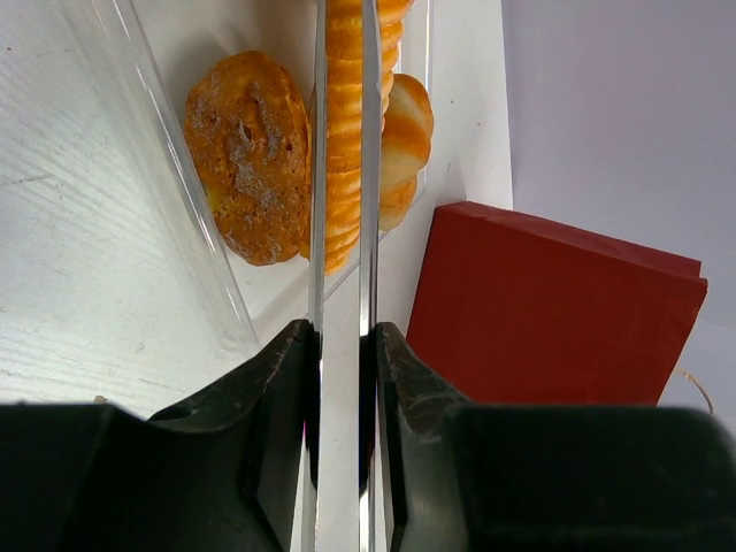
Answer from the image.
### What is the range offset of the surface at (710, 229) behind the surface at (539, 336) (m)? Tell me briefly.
Around 0.201 m deeper.

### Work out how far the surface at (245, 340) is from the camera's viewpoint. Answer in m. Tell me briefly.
Around 0.299 m.

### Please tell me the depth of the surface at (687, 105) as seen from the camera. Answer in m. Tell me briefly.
0.497 m.

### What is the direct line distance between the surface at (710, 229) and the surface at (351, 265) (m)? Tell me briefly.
Around 0.606 m, point to point.

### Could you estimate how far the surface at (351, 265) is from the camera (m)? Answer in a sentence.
It's about 0.381 m away.

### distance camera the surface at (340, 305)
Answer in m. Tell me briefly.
Looks like 0.395 m.

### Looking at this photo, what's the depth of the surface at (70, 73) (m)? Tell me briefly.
About 0.162 m from the camera.

